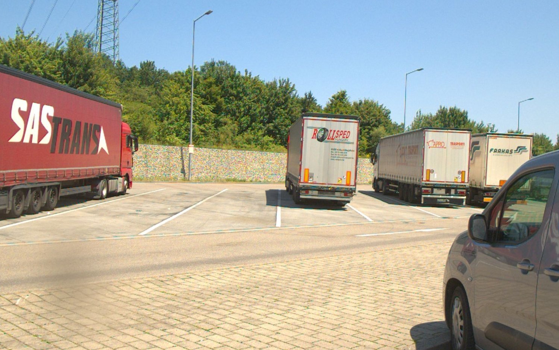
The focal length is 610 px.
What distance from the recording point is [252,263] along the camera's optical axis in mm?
10451

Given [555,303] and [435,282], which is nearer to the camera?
[555,303]

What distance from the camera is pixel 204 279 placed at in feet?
26.4

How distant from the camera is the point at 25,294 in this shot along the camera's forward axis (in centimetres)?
675

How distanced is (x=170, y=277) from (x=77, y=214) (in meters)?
12.9

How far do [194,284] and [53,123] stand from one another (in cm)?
1390

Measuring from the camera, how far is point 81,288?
712 centimetres

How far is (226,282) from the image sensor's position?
797 cm

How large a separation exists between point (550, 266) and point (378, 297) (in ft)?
12.0

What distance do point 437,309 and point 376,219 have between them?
1637 cm

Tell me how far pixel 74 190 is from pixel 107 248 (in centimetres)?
1076

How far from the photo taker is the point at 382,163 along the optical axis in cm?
4393

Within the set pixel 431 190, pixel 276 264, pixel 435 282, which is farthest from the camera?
pixel 431 190

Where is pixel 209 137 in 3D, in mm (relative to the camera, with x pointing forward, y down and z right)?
(52221, -3059, -6004)

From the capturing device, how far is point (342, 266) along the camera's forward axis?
31.3 feet

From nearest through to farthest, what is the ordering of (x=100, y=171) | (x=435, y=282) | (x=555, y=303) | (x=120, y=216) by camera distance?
(x=555, y=303) → (x=435, y=282) → (x=120, y=216) → (x=100, y=171)

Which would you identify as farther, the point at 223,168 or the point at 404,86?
the point at 404,86

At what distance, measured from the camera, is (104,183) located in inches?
1032

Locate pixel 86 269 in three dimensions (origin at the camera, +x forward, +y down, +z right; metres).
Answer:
(9.57, 1.41, -3.02)

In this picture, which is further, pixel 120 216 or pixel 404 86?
pixel 404 86

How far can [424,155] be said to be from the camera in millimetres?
31989

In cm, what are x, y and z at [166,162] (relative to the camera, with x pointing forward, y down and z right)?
(4739, -89, -878)

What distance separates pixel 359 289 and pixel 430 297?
34.8 inches
